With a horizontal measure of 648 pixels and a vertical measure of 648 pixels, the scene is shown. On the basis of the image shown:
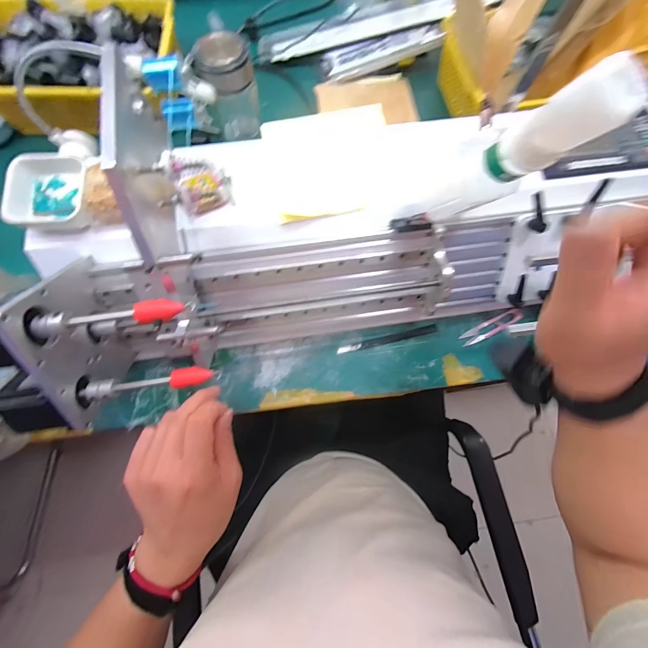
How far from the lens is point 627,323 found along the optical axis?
170mm

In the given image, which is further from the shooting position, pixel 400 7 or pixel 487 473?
pixel 400 7

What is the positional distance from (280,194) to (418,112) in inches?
15.97

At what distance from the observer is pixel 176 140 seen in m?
0.307

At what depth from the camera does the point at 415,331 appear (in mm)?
467

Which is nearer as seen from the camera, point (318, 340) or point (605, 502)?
point (605, 502)

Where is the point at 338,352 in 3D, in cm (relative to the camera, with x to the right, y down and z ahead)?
(2.1, 4.2, 44.7)

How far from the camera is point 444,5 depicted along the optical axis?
1.980 feet

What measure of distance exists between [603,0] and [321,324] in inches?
22.73

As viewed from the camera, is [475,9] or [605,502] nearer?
[605,502]

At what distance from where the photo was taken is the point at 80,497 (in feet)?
5.005

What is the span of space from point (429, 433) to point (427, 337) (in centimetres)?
25.3

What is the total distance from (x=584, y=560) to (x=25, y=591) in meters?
2.263

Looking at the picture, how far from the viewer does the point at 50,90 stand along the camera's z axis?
51.8 cm

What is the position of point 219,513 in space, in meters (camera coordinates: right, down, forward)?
(-0.097, 0.175, 0.283)

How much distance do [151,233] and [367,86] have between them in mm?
597

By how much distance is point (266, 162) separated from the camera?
380mm

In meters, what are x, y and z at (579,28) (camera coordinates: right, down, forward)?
(0.362, -0.419, 0.435)

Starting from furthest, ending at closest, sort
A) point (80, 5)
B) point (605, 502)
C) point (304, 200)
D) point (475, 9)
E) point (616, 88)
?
1. point (80, 5)
2. point (475, 9)
3. point (304, 200)
4. point (605, 502)
5. point (616, 88)

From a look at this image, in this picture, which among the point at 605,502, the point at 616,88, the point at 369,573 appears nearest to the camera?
the point at 616,88

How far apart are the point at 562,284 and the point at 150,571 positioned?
40.1 centimetres

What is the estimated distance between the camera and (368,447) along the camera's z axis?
649 mm

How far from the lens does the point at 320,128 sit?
1.283 ft
